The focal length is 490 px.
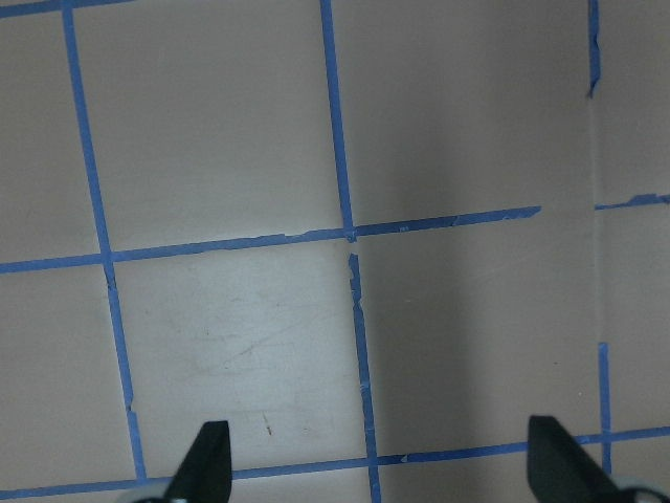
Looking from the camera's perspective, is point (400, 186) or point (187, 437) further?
point (187, 437)

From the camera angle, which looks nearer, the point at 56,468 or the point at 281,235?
the point at 281,235

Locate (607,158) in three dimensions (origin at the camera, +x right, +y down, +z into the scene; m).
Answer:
(0.257, -0.090, 0.462)

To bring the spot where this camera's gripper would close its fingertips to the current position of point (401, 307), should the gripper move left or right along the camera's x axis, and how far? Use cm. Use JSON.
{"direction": "right", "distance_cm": 5.1}

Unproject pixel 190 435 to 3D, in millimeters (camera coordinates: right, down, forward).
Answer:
(-153, 188, 501)

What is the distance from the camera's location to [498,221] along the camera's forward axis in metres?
0.470

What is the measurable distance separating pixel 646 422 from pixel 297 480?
36.4 centimetres

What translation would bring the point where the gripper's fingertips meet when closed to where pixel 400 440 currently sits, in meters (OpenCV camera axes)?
(0.052, 0.135, 0.340)

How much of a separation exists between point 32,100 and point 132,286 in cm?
19.9

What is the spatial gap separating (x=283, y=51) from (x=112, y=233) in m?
0.239

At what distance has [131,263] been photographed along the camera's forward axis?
478mm

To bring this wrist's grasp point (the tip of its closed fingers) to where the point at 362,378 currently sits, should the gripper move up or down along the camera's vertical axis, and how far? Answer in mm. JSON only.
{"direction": "down", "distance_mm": 70}

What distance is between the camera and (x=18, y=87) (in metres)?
0.457

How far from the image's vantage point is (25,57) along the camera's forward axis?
1.488 feet

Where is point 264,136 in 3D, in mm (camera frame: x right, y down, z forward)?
(-70, -111, 462)

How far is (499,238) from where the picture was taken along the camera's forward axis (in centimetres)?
47.3

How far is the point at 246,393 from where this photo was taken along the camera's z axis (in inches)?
19.47

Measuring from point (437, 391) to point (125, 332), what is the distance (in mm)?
320

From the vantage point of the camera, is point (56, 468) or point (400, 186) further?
point (56, 468)

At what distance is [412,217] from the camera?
1.545ft

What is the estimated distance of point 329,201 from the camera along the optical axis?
46.9 cm

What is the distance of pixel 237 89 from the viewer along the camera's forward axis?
0.456 m

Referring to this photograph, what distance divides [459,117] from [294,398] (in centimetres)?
32.0

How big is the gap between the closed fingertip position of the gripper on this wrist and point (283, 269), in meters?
0.327

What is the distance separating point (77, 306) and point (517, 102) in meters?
0.471
